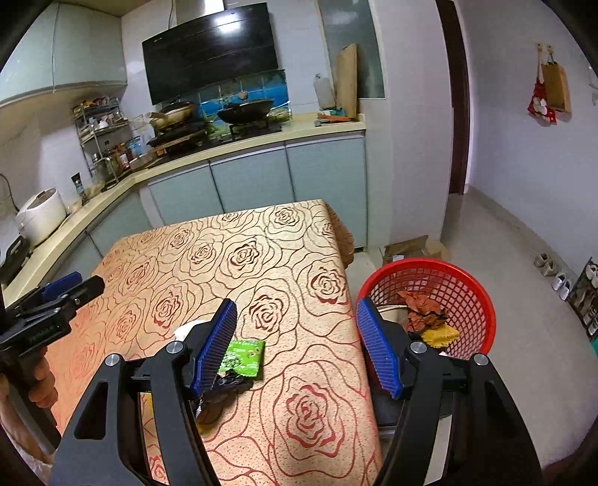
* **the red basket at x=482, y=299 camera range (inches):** 9.8
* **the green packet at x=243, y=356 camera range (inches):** 9.0
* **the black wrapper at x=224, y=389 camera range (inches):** 7.6
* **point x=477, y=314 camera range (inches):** 10.0
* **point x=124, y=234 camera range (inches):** 33.4
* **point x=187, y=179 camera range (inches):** 39.4
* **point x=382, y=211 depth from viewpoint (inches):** 40.5
